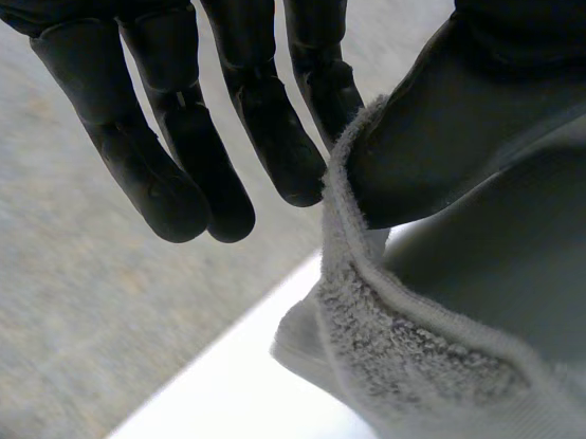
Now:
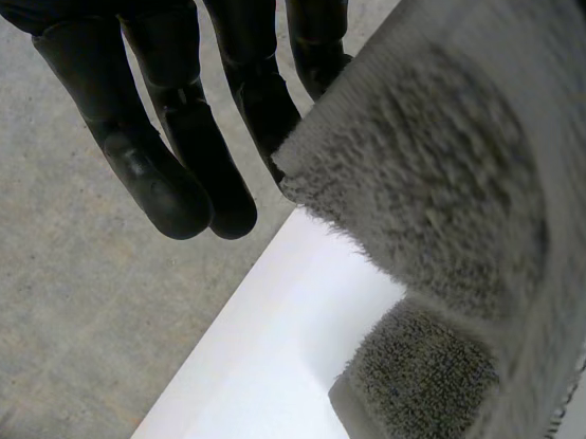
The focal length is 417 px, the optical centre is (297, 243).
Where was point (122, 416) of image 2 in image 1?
[92, 427]
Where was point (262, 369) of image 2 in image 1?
[233, 409]
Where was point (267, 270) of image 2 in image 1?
[251, 327]
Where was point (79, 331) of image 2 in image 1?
[79, 343]
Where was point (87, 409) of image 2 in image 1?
[63, 414]
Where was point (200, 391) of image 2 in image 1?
[172, 419]
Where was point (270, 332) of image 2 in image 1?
[244, 381]
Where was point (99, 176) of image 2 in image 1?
[134, 218]
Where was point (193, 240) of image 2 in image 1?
[195, 287]
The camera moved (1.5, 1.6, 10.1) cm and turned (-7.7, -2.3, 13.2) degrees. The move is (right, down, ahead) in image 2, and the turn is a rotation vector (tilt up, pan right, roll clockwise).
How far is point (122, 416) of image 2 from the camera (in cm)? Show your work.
In image 1: (92, 427)
Lens distortion: small
Corrected for the turn = (92, 427) rotated by (7.7, 2.3, -13.2) degrees = (160, 398)
Disparity in x = 160 - 122 = 38 px
Pixels from centre = 160 - 297 = -137 px
Depth = (focal length * move right - pixels from centre * move ahead) / disparity = (417 * 1.5 - (-137) * 10.1) / 38 = (625.5 - (-1383.7)) / 38 = 2009.2 / 38 = 52.9 cm
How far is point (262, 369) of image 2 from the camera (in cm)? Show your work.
In image 1: (233, 409)
Lens distortion: small
Corrected for the turn = (233, 409) rotated by (7.7, 2.3, -13.2) degrees = (284, 355)
Disparity in x = 284 - 262 = 22 px
Pixels from centre = 284 - 297 = -13 px
Depth = (focal length * move right - pixels from centre * move ahead) / disparity = (417 * 1.5 - (-13) * 10.1) / 22 = (625.5 - (-131.3)) / 22 = 756.8 / 22 = 34.4 cm
